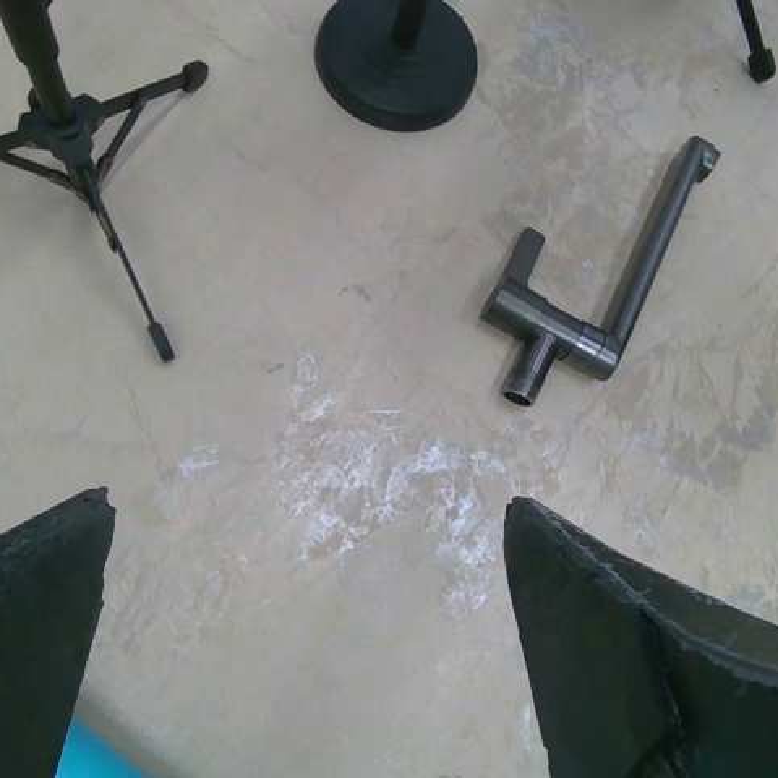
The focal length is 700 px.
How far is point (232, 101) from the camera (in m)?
0.443
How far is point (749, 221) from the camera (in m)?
0.483
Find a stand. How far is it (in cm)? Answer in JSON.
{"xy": [394, 49], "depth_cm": 45.3}
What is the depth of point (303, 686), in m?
0.357
